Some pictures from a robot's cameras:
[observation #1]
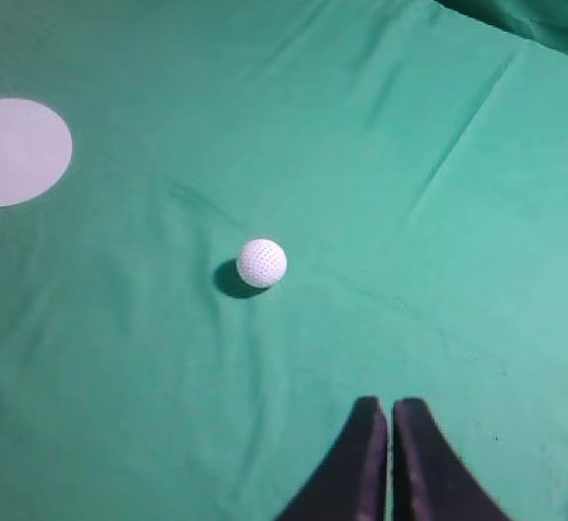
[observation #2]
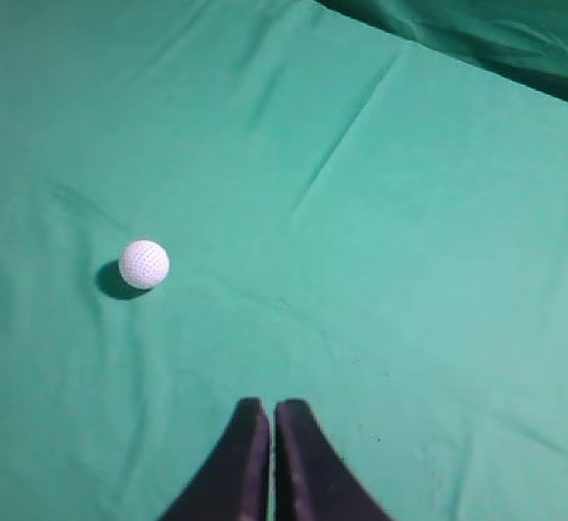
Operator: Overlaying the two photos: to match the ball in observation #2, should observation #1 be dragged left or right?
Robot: left
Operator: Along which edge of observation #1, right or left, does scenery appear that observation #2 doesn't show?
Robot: left
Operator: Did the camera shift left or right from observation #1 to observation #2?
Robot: right
